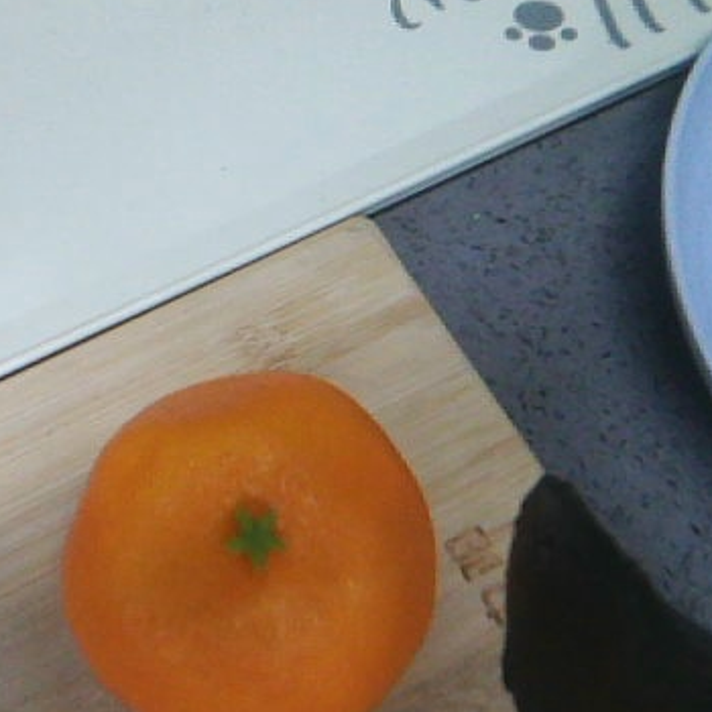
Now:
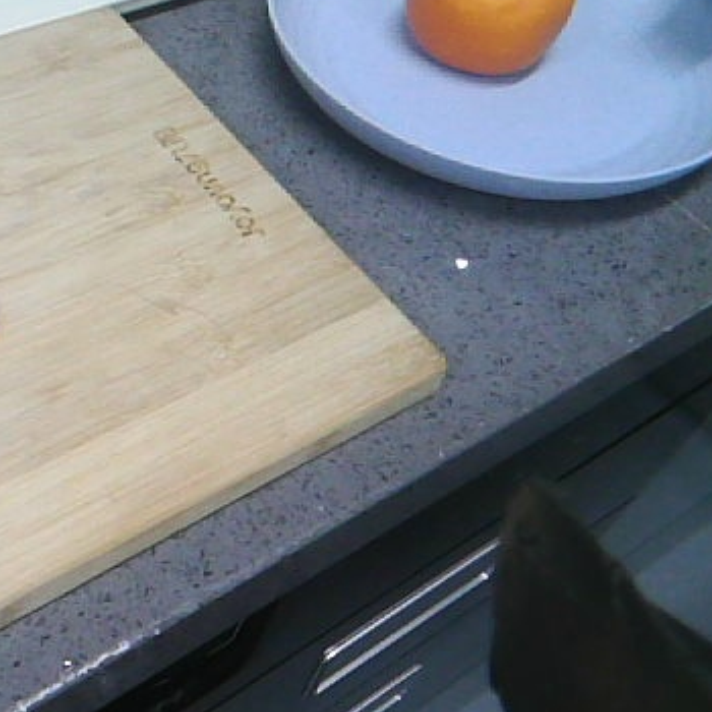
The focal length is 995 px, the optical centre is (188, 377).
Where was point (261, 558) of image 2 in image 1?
out of view
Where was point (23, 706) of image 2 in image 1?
out of view
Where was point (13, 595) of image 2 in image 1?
out of view
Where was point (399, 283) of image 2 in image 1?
out of view
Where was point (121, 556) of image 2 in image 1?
out of view
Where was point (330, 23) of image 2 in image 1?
out of view
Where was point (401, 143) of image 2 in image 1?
out of view
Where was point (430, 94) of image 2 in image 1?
out of view
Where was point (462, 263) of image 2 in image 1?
out of view
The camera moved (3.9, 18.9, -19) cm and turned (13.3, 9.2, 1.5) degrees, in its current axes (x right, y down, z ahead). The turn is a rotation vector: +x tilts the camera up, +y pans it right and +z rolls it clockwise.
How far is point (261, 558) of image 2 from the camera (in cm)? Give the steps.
Same point in image 1: out of view, so can't triangulate
Depth: about 31.4 cm
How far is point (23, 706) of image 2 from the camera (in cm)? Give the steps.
Same point in image 1: out of view, so can't triangulate
Depth: about 28.2 cm
